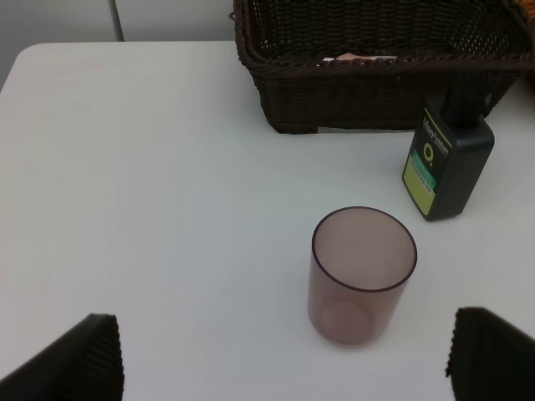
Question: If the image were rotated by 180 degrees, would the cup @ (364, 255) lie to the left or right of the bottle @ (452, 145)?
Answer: Right

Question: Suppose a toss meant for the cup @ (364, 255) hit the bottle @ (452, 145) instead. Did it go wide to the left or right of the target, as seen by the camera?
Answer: Right

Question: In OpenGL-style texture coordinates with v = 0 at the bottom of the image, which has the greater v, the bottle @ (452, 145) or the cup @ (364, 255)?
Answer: The bottle

